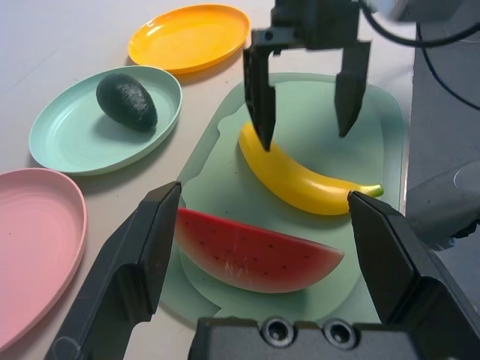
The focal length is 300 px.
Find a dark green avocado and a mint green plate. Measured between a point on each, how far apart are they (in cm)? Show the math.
Dark green avocado: at (122, 97), depth ≈ 32.7 cm
Mint green plate: at (76, 140), depth ≈ 35.8 cm
Gap across the image ≈ 8.2 cm
Depth gap = 35.8 - 32.7 = 3.1 cm
Total distance = √(gap across the image² + depth gap²) = √(8.2² + 3.1²) = 8.8 cm
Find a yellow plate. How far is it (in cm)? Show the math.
Location: (189, 39)
Edges: (128, 51), (250, 27)
Size in the image = √((250 - 128)² + (51 - 27)²) = 124 px
Real size ≈ 19.1 cm
Depth = focal length · real size / size in the image = 300 · 19.1 / 124 = 46.2 cm
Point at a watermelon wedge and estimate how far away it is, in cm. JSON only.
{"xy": [250, 258], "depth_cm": 19.2}
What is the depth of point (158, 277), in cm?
9.6
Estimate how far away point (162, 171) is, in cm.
31.2
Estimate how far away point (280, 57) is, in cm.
41.2
